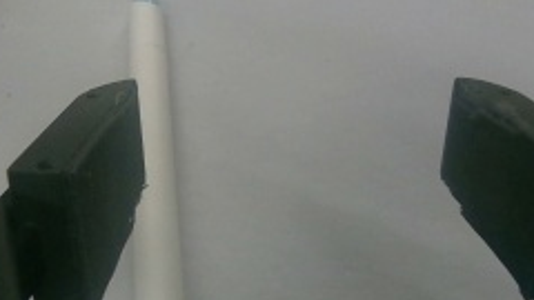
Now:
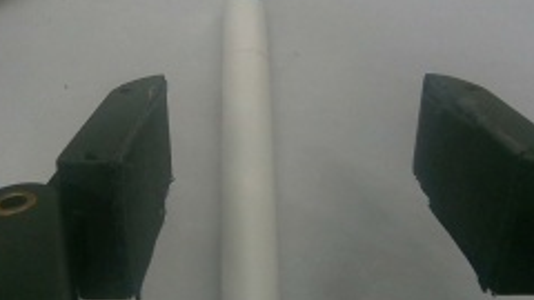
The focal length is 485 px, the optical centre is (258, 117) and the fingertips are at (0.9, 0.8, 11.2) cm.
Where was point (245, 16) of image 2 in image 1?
[145, 22]
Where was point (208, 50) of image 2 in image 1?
[119, 56]
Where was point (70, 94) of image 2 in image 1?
[14, 106]
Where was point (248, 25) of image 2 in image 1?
[147, 30]
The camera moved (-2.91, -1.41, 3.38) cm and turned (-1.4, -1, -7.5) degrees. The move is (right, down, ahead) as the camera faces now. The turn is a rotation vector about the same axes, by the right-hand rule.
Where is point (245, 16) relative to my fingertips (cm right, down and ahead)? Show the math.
Match in image 1: (145, 22)
Lens distortion: small
Without the rotation = (145, 22) rotated by (1.4, 1, 7.5) degrees = (167, -3)
Parallax in x = 167 - 245 = -78 px
Pixels from centre = 167 - 258 = -91 px
Depth = (focal length * move right - pixels from centre * move ahead) / parallax = (485 * (-2.91) - (-91) * 3.38) / (-78) = (-1411.35 - (-307.58)) / (-78) = -1103.77 / (-78) = 14.2 cm
Right of the camera = (x - centre x) * depth / focal length = (245 - 258) * 14.2 / 485 = -0.4 cm
Down from the camera = (y - centre y) * depth / focal length = (16 - 117) * 14.2 / 485 = -3.0 cm
From the fingertips = (right, down, depth) - fingertips = (-0.4, -3.0, 14.2) - (0.9, 0.8, 11.2) = (-1.3, -3.8, 3.0) cm
If I closed now, would that point be between the fingertips? no
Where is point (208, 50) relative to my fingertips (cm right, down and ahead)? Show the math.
Match in image 1: (119, 56)
Lens distortion: small
Without the rotation = (119, 56) rotated by (1.4, 1, 7.5) degrees = (137, 27)
Parallax in x = 137 - 208 = -71 px
Pixels from centre = 137 - 258 = -121 px
Depth = (focal length * move right - pixels from centre * move ahead) / parallax = (485 * (-2.91) - (-121) * 3.38) / (-71) = (-1411.35 - (-408.98)) / (-71) = -1002.37 / (-71) = 14.1 cm
Right of the camera = (x - centre x) * depth / focal length = (208 - 258) * 14.1 / 485 = -1.5 cm
Down from the camera = (y - centre y) * depth / focal length = (50 - 117) * 14.1 / 485 = -1.9 cm
From the fingertips = (right, down, depth) - fingertips = (-1.5, -1.9, 14.1) - (0.9, 0.8, 11.2) = (-2.4, -2.7, 2.9) cm
If I closed now, would that point be between the fingertips? no
